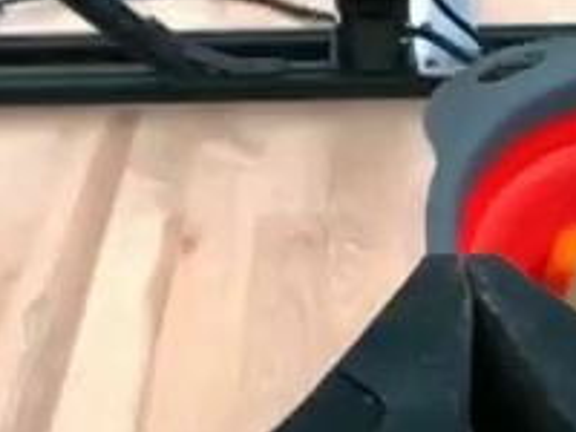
If I'm looking through this camera, how far away is the spot at pixel column 50, row 292? Answer: Close to 57.3 cm.
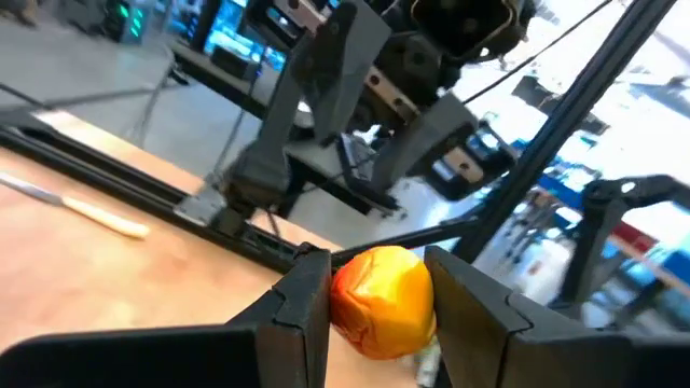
If I'm looking through this camera, how far away is the spot at pixel column 424, row 104? Answer: Close to 21.4 cm.
